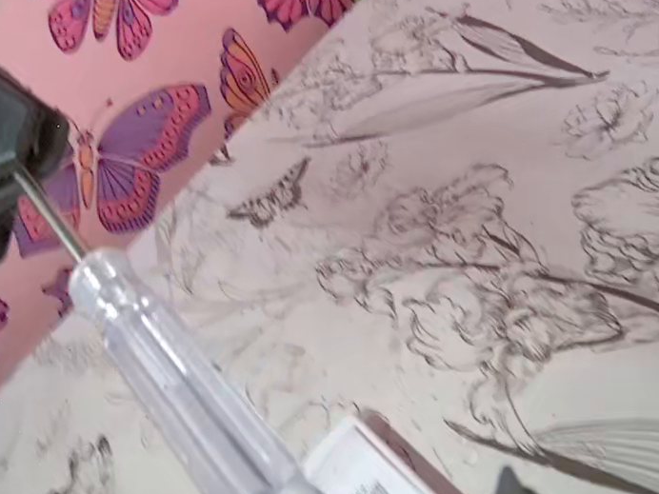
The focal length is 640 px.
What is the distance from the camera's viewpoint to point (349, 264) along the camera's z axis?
467 millimetres

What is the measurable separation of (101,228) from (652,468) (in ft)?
1.807

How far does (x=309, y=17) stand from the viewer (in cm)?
77.9

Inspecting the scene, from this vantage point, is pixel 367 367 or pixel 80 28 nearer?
pixel 367 367

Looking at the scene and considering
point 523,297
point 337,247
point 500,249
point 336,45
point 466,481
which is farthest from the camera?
point 336,45

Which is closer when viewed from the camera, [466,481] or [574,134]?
[466,481]

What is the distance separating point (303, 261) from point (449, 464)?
19.0 cm

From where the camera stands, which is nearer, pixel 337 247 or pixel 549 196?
pixel 549 196

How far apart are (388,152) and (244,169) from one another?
0.160m

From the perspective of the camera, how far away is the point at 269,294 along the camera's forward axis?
48.7 centimetres

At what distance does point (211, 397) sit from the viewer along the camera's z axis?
4.72 inches

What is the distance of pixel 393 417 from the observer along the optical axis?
374mm

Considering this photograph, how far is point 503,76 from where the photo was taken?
512 mm

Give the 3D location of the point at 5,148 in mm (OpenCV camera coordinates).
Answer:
(-87, -24, 160)

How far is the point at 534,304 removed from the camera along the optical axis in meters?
0.376

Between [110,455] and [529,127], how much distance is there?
1.195 ft

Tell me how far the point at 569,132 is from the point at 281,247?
21.8cm

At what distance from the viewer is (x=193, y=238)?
1.920ft

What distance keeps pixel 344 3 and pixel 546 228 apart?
501 mm

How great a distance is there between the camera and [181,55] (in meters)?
0.688

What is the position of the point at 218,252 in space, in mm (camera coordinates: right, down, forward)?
(-99, 3, 554)

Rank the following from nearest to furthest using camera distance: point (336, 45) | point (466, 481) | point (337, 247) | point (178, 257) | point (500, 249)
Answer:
1. point (466, 481)
2. point (500, 249)
3. point (337, 247)
4. point (178, 257)
5. point (336, 45)

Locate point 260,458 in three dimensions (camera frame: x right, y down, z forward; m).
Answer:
(-0.013, 0.033, 0.113)
